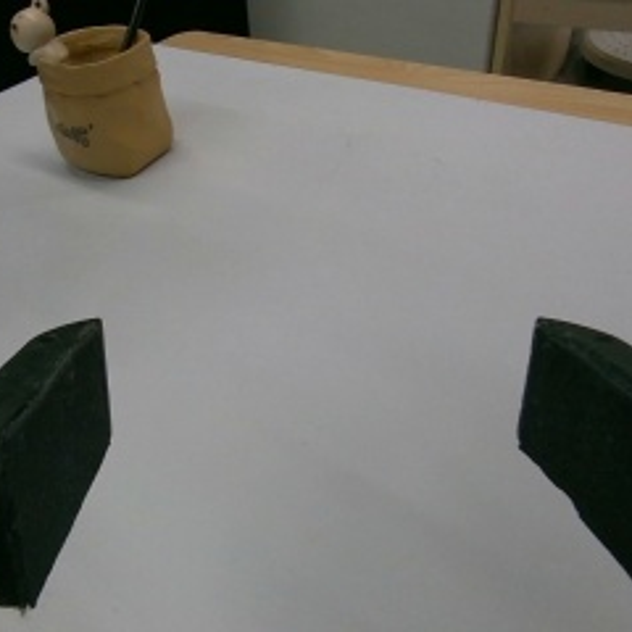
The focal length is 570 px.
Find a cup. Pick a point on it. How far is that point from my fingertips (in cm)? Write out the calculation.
Where the fingertips would meet: at (310, 348), depth ≈ 11.2 cm
Cup: at (101, 80), depth ≈ 34.2 cm
Ahead = object depth - fingertip depth = 34.2 - 11.2 = 23.0 cm
Right of the fingertips ≈ -10.7 cm
Down from the fingertips ≈ -14.8 cm
Total distance = sqrt(ahead^2 + right^2 + down^2) = sqrt(23.0^2 + (-10.7)^2 + (-14.8)^2) = 29.4 cm
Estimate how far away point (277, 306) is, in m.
0.275
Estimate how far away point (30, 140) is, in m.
0.452
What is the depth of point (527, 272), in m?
0.271
